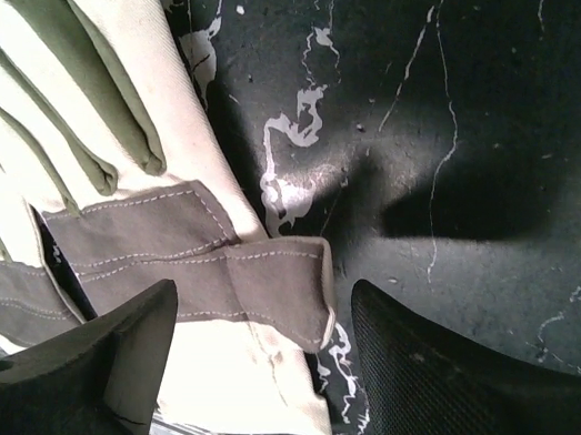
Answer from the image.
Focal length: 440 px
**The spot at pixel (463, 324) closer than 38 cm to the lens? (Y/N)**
Y.

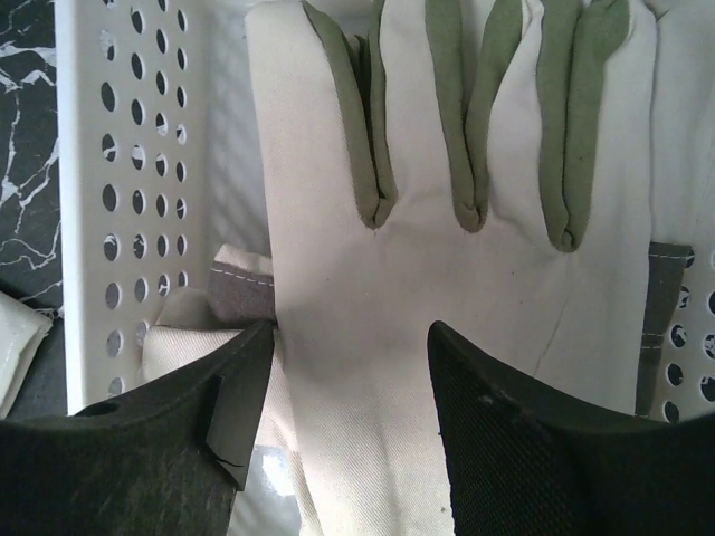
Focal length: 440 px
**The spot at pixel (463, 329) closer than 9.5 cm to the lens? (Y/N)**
N.

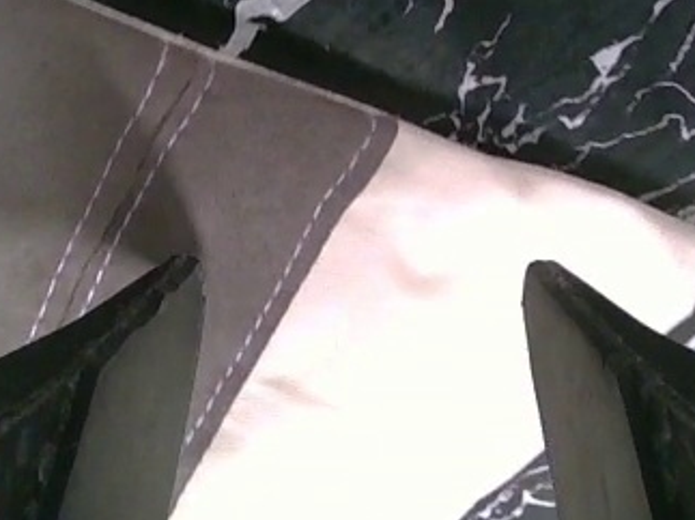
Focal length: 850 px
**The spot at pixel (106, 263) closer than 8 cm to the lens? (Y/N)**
N.

